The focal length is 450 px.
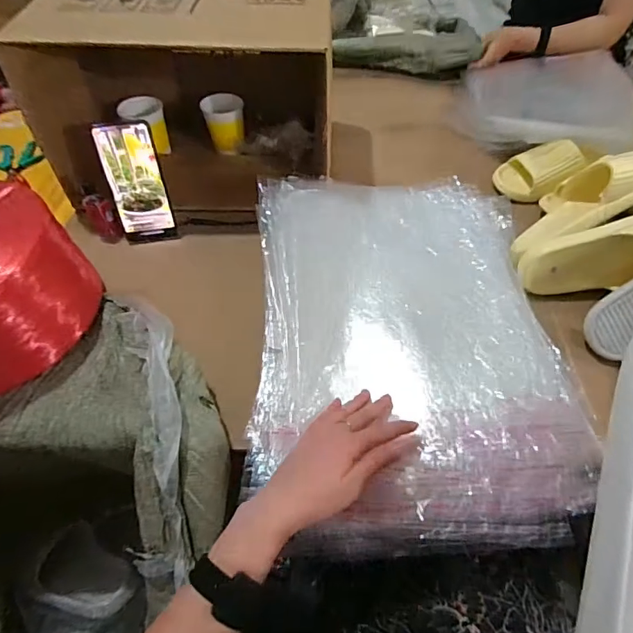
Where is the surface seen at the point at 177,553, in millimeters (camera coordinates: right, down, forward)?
(-134, 234, 450)

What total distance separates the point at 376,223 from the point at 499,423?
1.092 ft

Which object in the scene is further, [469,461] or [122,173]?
[122,173]

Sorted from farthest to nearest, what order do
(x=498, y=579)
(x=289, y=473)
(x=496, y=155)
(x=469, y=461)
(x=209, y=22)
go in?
1. (x=496, y=155)
2. (x=209, y=22)
3. (x=498, y=579)
4. (x=469, y=461)
5. (x=289, y=473)

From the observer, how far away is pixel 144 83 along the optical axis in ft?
2.790

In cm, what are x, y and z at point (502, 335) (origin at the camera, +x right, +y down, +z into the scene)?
(22.5, 2.4, 52.9)

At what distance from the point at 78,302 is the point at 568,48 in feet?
3.852

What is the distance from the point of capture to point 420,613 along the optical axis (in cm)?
46.8

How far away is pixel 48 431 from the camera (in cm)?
51.7

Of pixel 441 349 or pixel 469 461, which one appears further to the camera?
pixel 441 349

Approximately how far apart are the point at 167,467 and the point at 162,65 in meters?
0.725

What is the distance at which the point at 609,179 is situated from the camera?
0.566 metres

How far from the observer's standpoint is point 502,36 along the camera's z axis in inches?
43.25

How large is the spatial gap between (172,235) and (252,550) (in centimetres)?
50.7

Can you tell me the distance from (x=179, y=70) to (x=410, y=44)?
0.544 metres

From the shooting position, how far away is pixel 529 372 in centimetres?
49.2

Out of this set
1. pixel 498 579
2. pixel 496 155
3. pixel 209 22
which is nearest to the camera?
pixel 498 579

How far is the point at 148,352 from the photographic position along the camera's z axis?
478mm

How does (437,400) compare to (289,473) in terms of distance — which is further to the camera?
(437,400)

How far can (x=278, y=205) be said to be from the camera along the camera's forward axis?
0.632 m

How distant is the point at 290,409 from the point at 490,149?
654 mm

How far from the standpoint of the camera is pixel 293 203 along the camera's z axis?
0.644 m

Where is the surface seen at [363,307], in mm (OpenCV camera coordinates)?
(61, -10, 568)
